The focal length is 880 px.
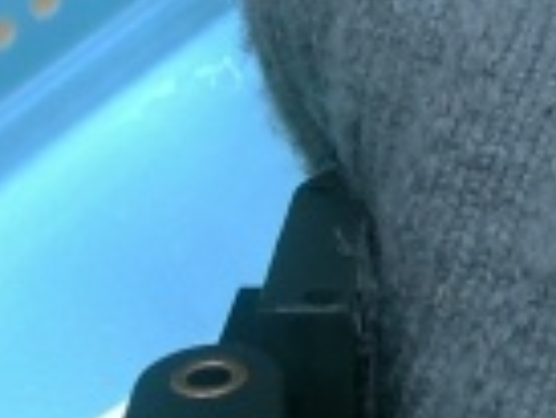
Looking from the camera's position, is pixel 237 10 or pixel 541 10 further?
pixel 237 10

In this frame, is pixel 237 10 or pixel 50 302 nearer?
pixel 50 302

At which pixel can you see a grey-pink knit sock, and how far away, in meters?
[525, 176], 0.082 meters

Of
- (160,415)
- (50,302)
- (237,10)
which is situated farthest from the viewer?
(237,10)

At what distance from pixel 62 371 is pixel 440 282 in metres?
0.17

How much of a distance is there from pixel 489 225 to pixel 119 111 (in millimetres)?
198

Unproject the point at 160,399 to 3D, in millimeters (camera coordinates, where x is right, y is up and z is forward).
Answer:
(-9, -15, 73)

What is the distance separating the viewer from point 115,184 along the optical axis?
0.841ft

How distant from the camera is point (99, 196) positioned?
0.26 m

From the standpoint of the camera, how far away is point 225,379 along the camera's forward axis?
7.7 cm

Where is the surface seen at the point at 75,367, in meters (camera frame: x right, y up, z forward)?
(-0.050, -0.040, 0.233)

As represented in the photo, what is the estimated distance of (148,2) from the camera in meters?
0.28

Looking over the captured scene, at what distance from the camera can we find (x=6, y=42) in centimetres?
25.8

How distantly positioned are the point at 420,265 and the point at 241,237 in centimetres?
16.1

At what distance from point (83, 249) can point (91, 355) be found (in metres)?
0.03

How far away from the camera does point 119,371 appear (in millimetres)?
231

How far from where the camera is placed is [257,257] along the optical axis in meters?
0.24

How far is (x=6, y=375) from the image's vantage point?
23.4 cm
